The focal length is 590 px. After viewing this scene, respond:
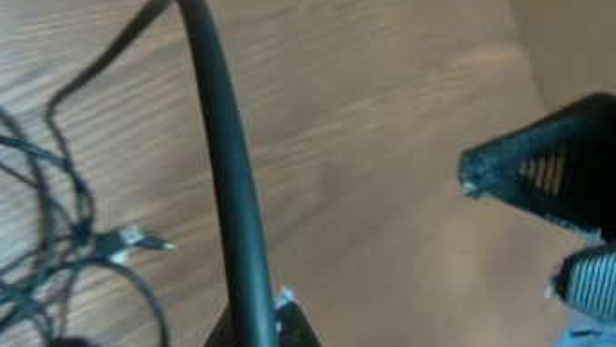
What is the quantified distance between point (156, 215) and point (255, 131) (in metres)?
0.129

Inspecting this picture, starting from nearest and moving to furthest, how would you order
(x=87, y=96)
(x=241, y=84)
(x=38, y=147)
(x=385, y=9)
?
1. (x=38, y=147)
2. (x=87, y=96)
3. (x=241, y=84)
4. (x=385, y=9)

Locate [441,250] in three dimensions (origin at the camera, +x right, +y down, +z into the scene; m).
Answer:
(0.157, 0.089, 0.719)

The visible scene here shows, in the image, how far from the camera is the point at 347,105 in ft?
2.079

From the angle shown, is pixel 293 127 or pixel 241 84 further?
pixel 293 127

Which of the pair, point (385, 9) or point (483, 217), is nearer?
point (385, 9)

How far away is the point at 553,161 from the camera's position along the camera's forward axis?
0.275m

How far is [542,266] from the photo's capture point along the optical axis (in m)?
0.891

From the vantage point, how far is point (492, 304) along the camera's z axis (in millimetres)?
782

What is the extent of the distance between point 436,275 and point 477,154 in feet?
1.491

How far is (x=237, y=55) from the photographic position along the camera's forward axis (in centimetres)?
53.5

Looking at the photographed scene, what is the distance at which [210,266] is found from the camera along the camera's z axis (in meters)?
0.490

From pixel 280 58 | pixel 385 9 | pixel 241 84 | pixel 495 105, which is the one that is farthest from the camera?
pixel 495 105

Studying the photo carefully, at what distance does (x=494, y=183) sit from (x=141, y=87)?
29.7cm

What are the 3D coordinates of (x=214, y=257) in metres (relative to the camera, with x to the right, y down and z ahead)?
(-0.079, 0.069, 0.492)

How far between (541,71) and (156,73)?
2.307 ft

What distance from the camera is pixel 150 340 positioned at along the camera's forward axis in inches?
17.54

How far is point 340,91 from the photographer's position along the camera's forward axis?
0.629m

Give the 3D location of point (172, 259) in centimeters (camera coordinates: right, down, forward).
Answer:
(-10.7, 6.7, 46.5)

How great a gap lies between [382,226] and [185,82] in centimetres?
27.5

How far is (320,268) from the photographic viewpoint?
576mm

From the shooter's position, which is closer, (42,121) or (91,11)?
(42,121)

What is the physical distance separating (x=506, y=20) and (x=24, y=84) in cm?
75.3
